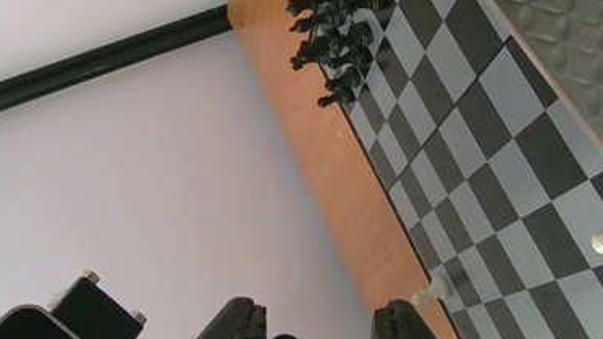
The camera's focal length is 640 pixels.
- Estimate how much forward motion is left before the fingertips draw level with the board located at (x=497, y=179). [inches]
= 7.4
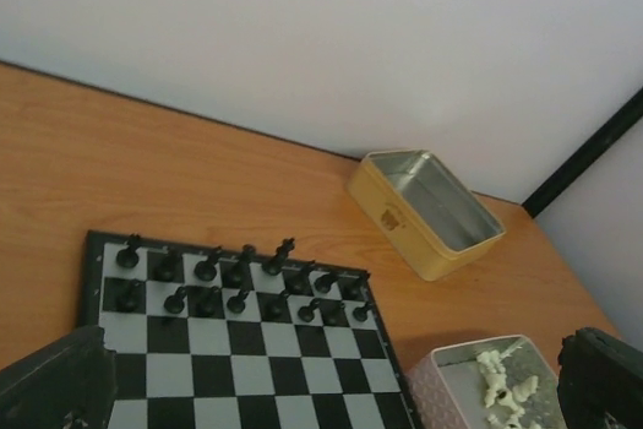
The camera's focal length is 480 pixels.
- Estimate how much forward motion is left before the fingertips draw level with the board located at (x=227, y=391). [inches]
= 7.0
